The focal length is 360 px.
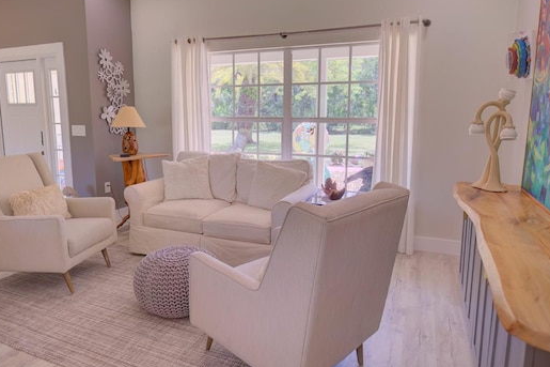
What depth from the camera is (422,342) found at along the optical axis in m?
2.12

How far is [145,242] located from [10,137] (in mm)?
2879

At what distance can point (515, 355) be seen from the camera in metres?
1.17

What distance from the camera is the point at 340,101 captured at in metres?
3.60

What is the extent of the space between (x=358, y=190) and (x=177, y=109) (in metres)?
2.21

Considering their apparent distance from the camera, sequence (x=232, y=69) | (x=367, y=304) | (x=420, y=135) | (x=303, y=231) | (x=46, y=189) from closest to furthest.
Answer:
(x=303, y=231), (x=367, y=304), (x=46, y=189), (x=420, y=135), (x=232, y=69)

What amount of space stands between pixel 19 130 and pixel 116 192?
158cm

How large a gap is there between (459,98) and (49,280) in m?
3.69

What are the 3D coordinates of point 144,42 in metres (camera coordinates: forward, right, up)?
(4.27, -1.59, 1.72)

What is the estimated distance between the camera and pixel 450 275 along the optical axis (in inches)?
118

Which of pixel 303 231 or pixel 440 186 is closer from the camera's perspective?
pixel 303 231

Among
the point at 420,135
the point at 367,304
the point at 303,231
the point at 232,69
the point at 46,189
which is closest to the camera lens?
the point at 303,231

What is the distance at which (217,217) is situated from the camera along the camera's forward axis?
2986 millimetres

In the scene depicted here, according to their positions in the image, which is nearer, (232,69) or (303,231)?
(303,231)

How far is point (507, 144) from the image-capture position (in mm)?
3073

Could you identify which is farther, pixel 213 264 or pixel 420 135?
pixel 420 135

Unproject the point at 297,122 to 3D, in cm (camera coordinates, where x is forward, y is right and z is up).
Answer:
(381, 23, 64)

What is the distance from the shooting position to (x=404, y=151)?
3311mm

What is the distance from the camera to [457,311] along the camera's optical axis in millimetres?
2444

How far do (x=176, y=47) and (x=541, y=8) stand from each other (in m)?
3.29

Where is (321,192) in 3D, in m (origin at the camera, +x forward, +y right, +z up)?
(3.54, 0.45, -0.08)

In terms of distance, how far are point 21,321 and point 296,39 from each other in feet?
10.6

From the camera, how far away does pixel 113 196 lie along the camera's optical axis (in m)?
4.23
